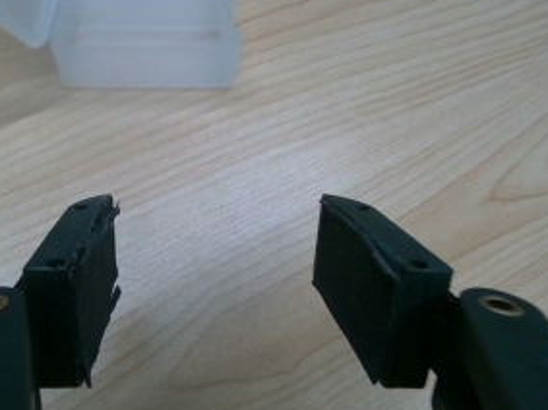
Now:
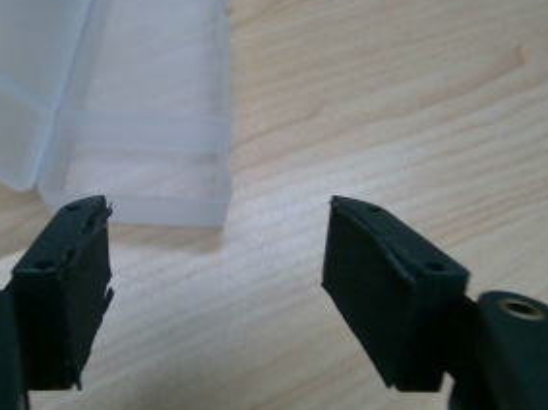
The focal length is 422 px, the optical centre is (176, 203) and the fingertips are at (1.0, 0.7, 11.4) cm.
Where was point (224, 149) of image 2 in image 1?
[225, 26]
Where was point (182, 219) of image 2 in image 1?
[192, 81]
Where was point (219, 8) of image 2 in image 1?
out of view
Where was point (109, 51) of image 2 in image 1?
out of view
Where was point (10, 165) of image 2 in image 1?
[23, 17]
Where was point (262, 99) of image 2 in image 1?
out of view
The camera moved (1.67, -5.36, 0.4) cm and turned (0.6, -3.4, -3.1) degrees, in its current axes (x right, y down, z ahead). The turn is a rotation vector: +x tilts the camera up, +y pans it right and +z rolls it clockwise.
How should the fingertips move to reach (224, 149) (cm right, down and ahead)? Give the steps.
Same point in image 1: (225, 26)
Lens distortion: small
Corrected for the turn = (225, 26) rotated by (-0.6, 3.4, 3.1) degrees = (260, 33)
Shift in y = 33 - 149 = -116 px
Pixels from centre = 33 - 203 = -170 px
Depth = (focal length · move down - pixels from centre · move ahead) / shift = (422 · (-5.36) - (-170) · 0.4) / (-116) = (-2261.92 - (-68)) / (-116) = -2193.92 / (-116) = 18.9 cm
Right of the camera = (x - centre x) · depth / focal length = (224 - 176) · 18.9 / 422 = 2.1 cm
Down from the camera = (y - centre y) · depth / focal length = (149 - 203) · 18.9 / 422 = -2.4 cm
Offset = (right, down, depth) - fingertips = (2.1, -2.4, 18.9) - (1.0, 0.7, 11.4) = (1.1, -3.1, 7.5) cm
If I closed now, would that point be between the fingertips? no
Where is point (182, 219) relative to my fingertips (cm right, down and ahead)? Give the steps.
Same point in image 1: (192, 81)
Lens distortion: small
Corrected for the turn = (192, 81) rotated by (-0.6, 3.4, 3.1) degrees = (224, 87)
Shift in y = 87 - 219 = -132 px
Pixels from centre = 87 - 203 = -116 px
Depth = (focal length · move down - pixels from centre · move ahead) / shift = (422 · (-5.36) - (-116) · 0.4) / (-132) = (-2261.92 - (-46.4)) / (-132) = -2215.52 / (-132) = 16.8 cm
Right of the camera = (x - centre x) · depth / focal length = (182 - 176) · 16.8 / 422 = 0.2 cm
Down from the camera = (y - centre y) · depth / focal length = (219 - 203) · 16.8 / 422 = 0.6 cm
Offset = (right, down, depth) - fingertips = (0.2, 0.6, 16.8) - (1.0, 0.7, 11.4) = (-0.8, -0.1, 5.4) cm
If I closed now, would that point be between the fingertips? no
